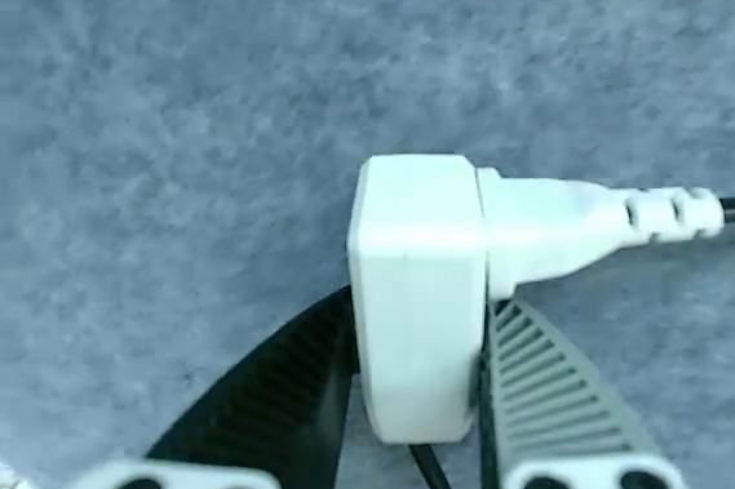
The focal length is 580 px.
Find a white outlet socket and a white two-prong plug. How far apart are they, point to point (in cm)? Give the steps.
White outlet socket: pixel (415, 285), depth ≈ 9.4 cm
White two-prong plug: pixel (570, 227), depth ≈ 9.6 cm
Offset in the image plane ≈ 2.7 cm
Depth offset = 9.6 - 9.4 = 0.2 cm
Total distance = √(offset in the image plane² + depth offset²) = √(2.7² + 0.2²) = 2.7 cm
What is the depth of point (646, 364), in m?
0.119
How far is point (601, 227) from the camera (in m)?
0.096
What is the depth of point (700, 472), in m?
0.125
